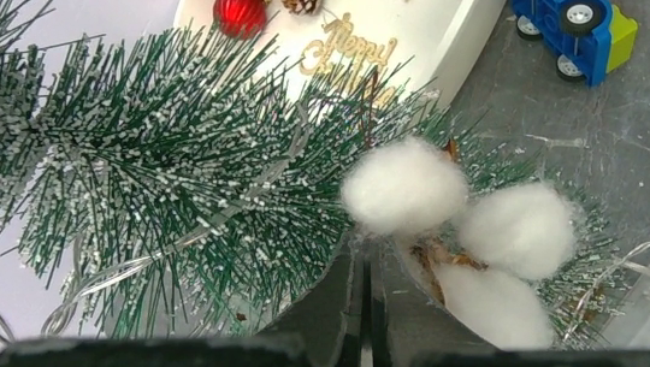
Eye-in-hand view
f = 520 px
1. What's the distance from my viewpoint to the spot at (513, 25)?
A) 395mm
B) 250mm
A
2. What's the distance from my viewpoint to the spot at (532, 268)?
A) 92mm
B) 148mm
B
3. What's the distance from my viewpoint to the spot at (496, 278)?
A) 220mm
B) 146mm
B
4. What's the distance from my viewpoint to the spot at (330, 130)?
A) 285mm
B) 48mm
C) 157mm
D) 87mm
C
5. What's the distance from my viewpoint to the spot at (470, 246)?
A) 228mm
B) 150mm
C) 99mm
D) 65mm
B
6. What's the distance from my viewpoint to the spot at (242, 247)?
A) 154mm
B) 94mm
A
